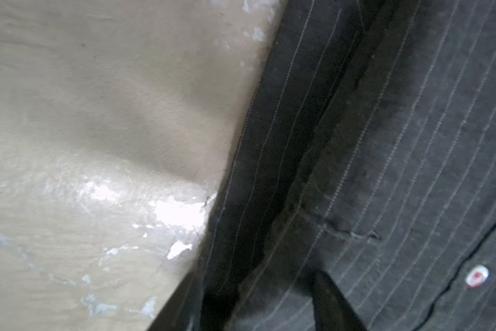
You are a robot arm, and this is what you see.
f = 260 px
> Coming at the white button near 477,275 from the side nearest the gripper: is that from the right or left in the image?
Left
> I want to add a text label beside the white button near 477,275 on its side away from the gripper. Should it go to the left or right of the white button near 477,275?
Right
